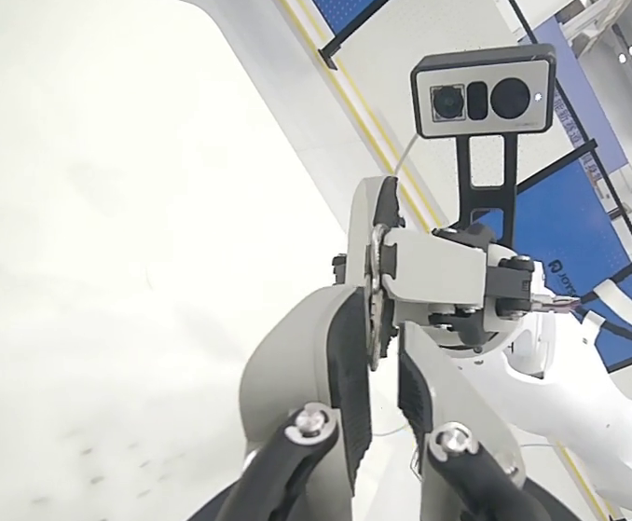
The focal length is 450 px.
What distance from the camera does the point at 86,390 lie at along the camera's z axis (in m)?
0.290

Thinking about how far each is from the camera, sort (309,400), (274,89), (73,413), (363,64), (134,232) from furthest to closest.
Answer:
(363,64), (274,89), (134,232), (73,413), (309,400)

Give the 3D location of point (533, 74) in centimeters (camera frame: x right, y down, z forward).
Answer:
(9.7, -8.5, 20.0)

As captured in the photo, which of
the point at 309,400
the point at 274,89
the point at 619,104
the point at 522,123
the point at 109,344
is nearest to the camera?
the point at 309,400

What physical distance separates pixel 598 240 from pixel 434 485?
308.2 cm

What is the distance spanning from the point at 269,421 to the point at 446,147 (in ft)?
9.698

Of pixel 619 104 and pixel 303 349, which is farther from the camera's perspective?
pixel 619 104

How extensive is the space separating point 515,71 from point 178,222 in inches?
12.28

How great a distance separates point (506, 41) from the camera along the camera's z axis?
2563 millimetres

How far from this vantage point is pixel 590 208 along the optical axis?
2.574 m

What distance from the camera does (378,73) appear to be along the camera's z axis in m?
2.942

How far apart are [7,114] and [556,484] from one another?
131.49 inches

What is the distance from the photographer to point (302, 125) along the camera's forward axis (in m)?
2.415

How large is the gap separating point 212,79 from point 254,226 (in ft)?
0.649

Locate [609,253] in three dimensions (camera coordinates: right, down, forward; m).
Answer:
(1.855, -0.068, 2.602)

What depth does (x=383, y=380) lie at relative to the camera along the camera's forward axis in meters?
0.565

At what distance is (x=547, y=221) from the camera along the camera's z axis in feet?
8.879

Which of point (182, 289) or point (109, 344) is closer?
point (109, 344)

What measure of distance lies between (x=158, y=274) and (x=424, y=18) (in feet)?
9.355

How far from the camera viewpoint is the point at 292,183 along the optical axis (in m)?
0.616

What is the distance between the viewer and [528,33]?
2.523 meters

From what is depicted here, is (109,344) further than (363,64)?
No

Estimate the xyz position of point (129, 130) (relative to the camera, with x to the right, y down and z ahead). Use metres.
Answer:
(-0.161, -0.112, 0.437)
